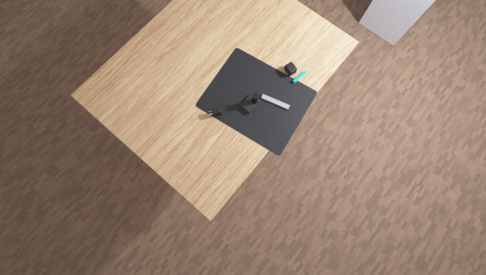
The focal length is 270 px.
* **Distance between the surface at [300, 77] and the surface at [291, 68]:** 2 inches
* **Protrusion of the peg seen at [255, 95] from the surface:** 2 inches
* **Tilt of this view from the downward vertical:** 15°
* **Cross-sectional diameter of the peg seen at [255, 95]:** 1 inch
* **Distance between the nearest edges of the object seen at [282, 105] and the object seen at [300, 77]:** 4 inches
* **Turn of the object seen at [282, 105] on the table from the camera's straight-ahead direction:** 65°
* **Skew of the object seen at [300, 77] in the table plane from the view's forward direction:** 49°
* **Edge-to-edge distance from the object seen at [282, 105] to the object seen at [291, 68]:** 5 inches
